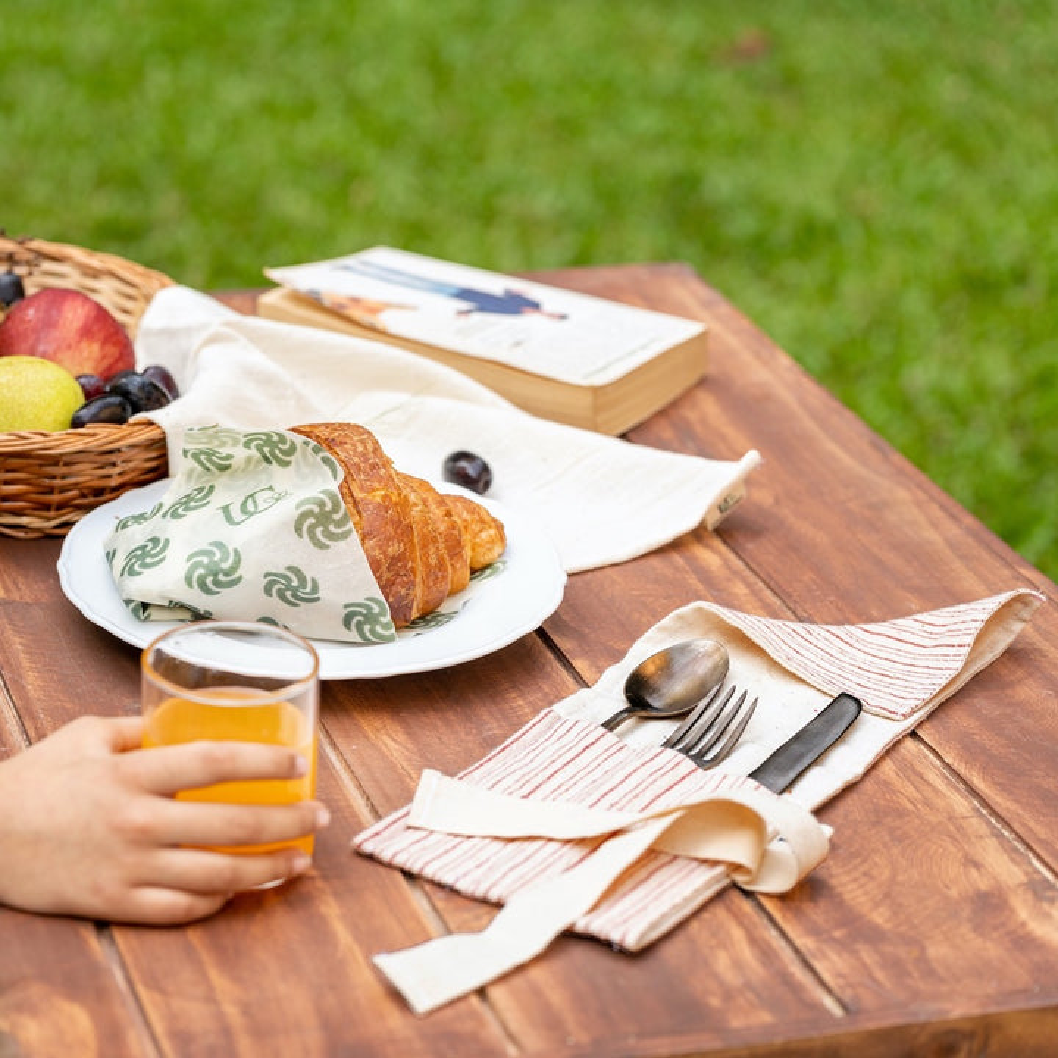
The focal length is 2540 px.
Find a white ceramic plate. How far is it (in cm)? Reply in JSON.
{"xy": [412, 648], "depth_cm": 110.6}
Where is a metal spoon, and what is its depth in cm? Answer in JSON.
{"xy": [672, 681], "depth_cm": 109.7}
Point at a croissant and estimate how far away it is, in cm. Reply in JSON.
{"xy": [407, 523], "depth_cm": 113.0}
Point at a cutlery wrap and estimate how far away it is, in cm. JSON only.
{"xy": [664, 783], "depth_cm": 102.2}
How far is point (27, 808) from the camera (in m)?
0.948
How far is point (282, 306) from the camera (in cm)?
151.2
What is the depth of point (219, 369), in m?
1.323
